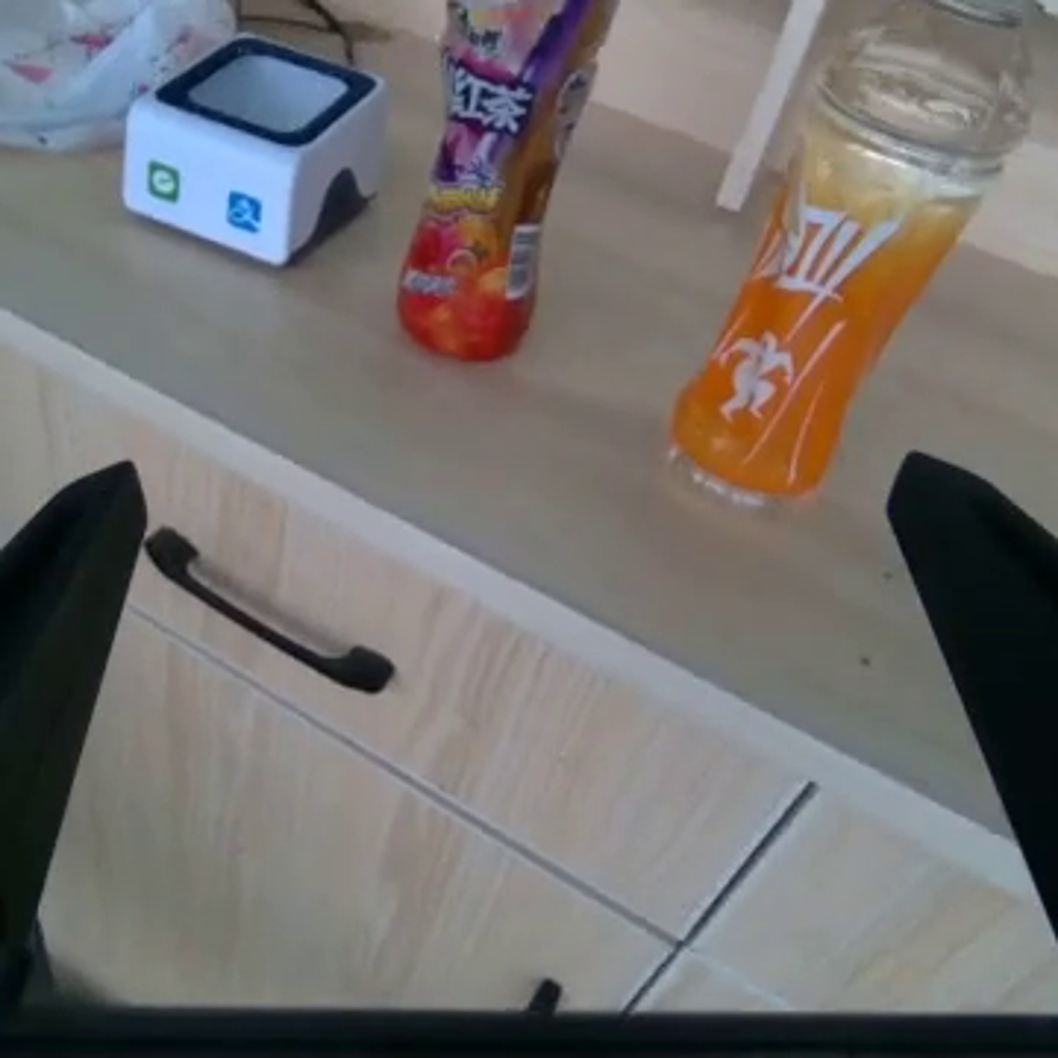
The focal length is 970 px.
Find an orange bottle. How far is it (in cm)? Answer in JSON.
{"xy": [809, 295], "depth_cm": 33.7}
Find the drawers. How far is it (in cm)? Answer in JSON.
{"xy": [398, 824], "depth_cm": 49.9}
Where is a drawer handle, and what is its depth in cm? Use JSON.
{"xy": [265, 624], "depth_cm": 45.1}
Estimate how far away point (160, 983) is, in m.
0.944
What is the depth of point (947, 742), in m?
0.337
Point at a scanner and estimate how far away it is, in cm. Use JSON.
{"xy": [254, 148], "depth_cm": 45.5}
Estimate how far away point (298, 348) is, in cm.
44.1
